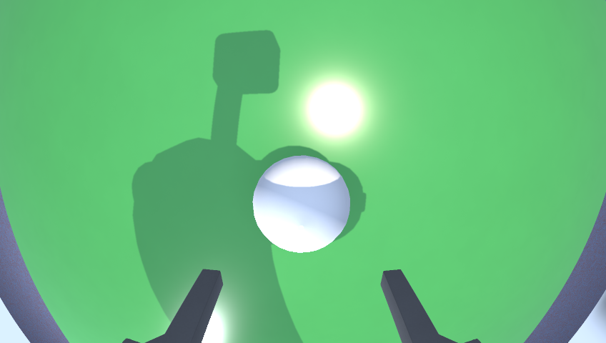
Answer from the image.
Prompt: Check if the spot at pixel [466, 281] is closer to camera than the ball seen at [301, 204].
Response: no

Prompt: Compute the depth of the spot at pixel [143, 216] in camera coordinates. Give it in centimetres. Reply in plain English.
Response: Around 21.8 cm.

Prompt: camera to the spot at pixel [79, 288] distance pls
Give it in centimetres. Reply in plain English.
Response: 26.0 cm or so.

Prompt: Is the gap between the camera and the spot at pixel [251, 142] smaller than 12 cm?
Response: no

